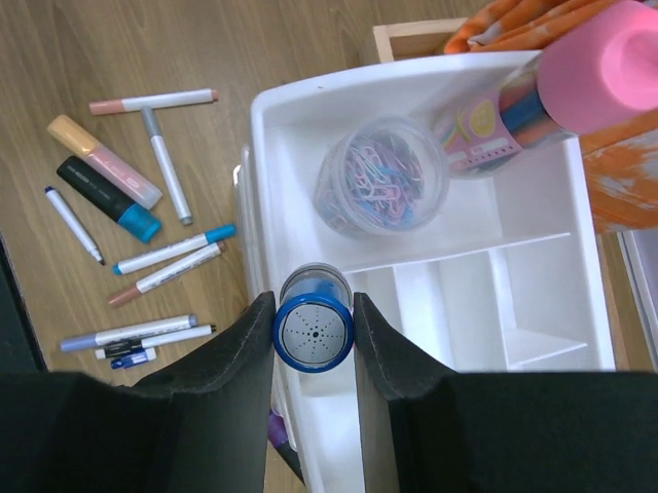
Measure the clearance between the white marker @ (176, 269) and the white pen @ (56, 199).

30 mm.

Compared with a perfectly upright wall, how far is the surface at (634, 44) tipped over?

58°.

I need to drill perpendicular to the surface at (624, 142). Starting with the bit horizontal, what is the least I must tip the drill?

8°.

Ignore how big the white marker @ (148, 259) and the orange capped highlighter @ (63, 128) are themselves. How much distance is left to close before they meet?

40 mm.

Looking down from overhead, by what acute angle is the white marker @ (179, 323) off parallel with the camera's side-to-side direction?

10°.

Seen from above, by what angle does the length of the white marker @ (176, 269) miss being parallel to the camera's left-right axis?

28°.

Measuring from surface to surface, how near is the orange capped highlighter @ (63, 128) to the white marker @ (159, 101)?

19 mm.

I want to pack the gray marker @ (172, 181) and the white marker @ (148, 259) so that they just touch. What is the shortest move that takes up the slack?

12 mm.

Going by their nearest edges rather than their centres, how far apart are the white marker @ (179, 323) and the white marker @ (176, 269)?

20 mm.

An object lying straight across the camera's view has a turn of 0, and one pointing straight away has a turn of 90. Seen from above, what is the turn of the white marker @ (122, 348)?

12°.

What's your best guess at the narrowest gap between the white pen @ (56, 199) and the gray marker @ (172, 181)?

80 mm.

